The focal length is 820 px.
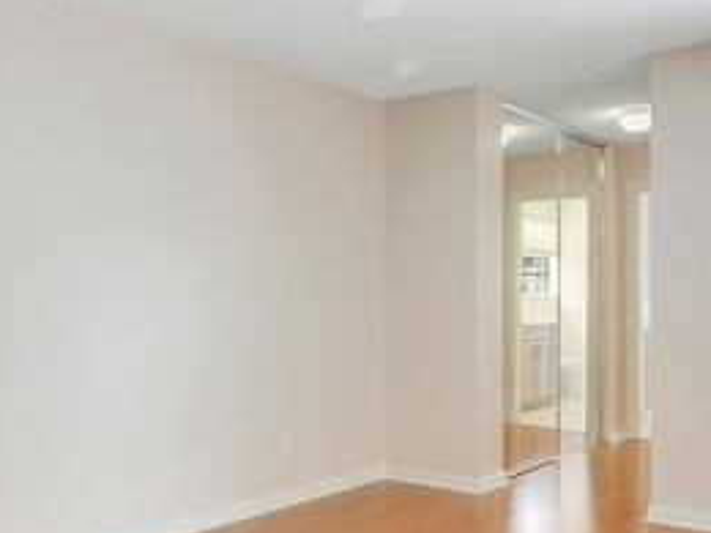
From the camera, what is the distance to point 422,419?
17.1 ft

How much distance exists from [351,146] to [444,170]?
61 centimetres

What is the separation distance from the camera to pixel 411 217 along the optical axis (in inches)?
210

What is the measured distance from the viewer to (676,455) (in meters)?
4.22

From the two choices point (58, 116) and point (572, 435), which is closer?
point (58, 116)

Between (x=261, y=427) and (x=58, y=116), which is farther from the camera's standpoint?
(x=261, y=427)

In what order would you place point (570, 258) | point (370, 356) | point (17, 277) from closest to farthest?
1. point (17, 277)
2. point (370, 356)
3. point (570, 258)

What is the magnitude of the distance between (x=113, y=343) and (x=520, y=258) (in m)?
3.11

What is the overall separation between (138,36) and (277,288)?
1.52 m

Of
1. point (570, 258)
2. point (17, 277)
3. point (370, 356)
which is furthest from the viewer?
point (570, 258)

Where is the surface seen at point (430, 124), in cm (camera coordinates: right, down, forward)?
(48, -89, 527)

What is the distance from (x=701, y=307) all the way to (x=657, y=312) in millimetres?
225

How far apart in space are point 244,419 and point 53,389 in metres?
1.19

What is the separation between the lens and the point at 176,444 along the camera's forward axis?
4.07 meters

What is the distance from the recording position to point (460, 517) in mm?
4356

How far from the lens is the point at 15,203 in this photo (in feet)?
11.3

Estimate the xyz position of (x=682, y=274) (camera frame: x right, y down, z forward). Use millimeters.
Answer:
(1691, 51, 4250)

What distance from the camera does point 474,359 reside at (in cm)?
498

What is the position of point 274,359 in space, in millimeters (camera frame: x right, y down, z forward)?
(-456, 536, 4645)

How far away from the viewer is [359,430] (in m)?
5.20

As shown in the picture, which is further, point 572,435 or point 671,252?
point 572,435

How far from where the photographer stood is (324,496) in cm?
485

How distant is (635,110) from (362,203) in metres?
1.90
